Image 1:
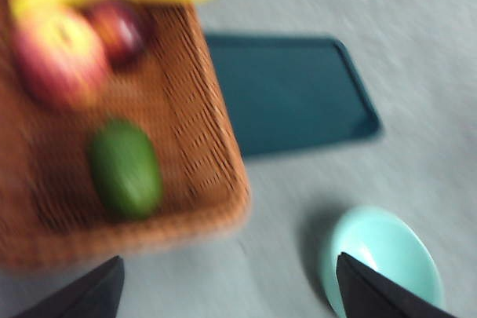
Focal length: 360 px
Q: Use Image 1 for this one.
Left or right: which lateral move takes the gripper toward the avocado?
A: left
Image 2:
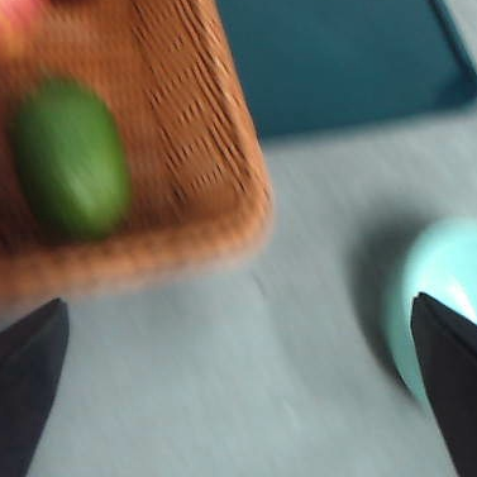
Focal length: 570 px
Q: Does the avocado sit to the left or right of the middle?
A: left
